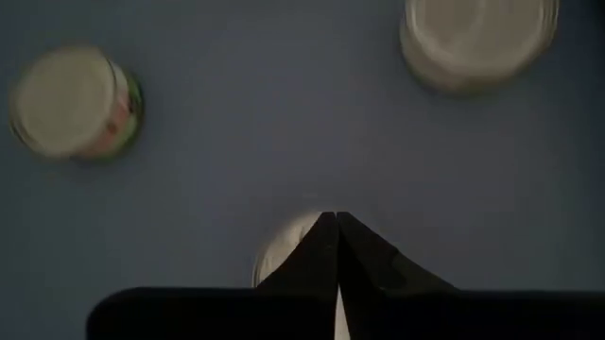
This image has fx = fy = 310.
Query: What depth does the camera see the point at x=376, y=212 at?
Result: 20.5 cm
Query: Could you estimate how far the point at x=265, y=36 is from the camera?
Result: 23.4 cm
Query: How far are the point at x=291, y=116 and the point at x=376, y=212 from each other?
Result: 8.9 cm
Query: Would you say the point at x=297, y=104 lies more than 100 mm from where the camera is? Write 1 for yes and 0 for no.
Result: 1
